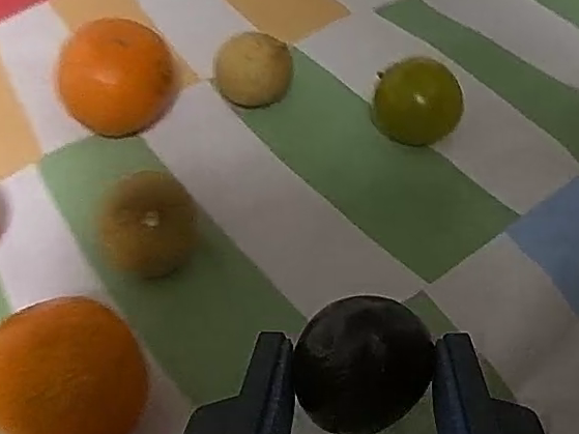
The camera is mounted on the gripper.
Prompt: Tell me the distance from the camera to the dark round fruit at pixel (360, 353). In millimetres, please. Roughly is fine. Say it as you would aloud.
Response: One hundred twelve millimetres.

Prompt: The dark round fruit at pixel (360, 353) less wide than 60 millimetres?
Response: Yes.

